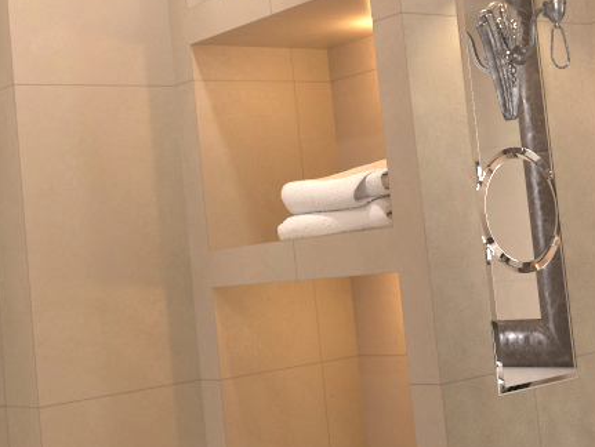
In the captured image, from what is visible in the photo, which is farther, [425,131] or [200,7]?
[200,7]

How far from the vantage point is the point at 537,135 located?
2.26 metres

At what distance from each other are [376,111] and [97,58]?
24.4 inches

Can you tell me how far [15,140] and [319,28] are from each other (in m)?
0.66

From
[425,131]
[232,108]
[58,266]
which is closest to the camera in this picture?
[425,131]

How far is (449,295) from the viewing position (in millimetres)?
2103

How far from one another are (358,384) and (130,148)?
755 mm

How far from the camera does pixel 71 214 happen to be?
8.32ft

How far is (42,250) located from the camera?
2494 mm

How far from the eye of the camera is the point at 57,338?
8.20ft

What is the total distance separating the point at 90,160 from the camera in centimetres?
257

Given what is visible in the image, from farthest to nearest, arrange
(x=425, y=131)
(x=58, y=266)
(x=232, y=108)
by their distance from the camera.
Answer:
(x=232, y=108)
(x=58, y=266)
(x=425, y=131)

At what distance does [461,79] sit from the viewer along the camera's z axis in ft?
7.11

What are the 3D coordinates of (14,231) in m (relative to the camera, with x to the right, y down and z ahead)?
(-0.56, 0.01, 2.52)

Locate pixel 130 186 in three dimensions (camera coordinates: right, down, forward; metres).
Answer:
(-0.35, -0.08, 2.62)

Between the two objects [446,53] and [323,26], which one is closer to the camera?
[446,53]

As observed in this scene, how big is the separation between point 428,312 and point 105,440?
0.81 metres

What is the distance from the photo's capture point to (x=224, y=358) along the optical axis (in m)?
2.63

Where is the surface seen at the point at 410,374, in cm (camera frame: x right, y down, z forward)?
(20, 26, 214)

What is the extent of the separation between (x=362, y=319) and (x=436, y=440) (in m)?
0.75

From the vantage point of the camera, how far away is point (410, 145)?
2.10 m

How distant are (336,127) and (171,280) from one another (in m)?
0.53
